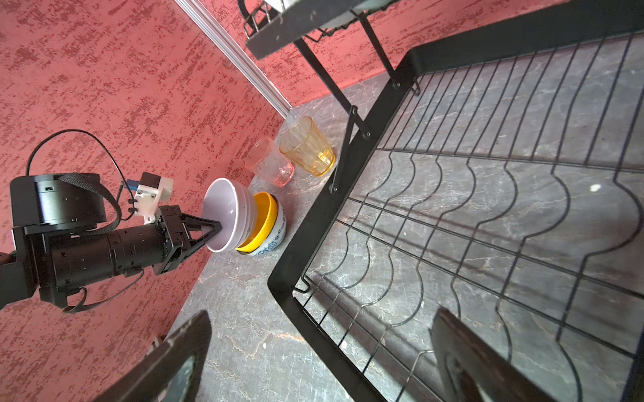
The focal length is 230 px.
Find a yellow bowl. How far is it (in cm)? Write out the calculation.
Location: (267, 205)
Endpoints: (250, 252), (269, 194)
Size in the image = sqrt((269 - 250)^2 + (252 - 194)^2) = 61 px
Physical size: about 10.2 cm
Distance = focal length * physical size / size in the image = 230 * 10.2 / 61 = 38.5 cm
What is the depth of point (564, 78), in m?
0.25
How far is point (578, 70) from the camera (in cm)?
24.4
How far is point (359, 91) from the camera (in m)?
0.54
